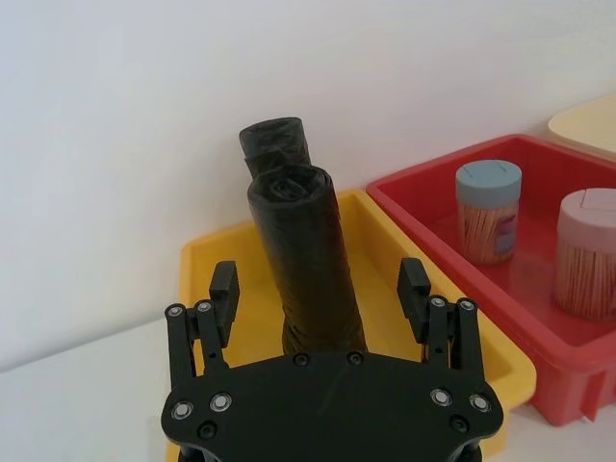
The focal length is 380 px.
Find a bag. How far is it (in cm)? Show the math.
Position in the image: (310, 254)
Opposite edges: (272, 269), (346, 253)
Size in the image = √((346 - 272)² + (269 - 253)²) = 76 px
True size ≈ 3.9 cm
Depth = focal length × true size / size in the image = 380 × 3.9 / 76 = 19.5 cm
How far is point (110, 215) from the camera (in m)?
0.319
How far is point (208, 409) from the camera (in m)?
0.103
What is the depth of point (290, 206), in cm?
17.2
